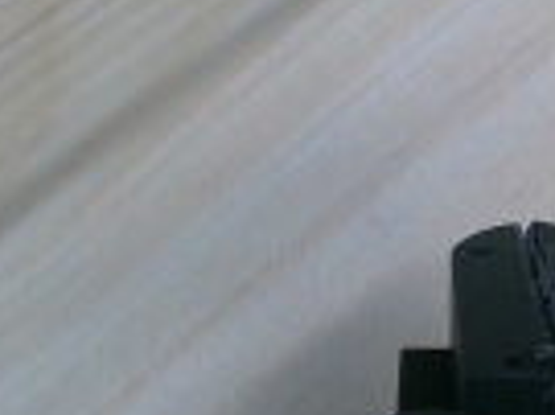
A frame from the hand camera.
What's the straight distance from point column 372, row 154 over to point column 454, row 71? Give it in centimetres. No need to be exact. 2
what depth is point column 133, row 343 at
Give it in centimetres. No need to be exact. 13
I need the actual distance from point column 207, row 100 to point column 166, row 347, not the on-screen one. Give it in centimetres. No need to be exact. 4
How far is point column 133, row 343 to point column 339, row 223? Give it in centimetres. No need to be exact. 3
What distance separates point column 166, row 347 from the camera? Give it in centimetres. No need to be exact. 13
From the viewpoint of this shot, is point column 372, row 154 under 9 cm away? No.
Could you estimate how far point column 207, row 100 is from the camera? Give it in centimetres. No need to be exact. 15
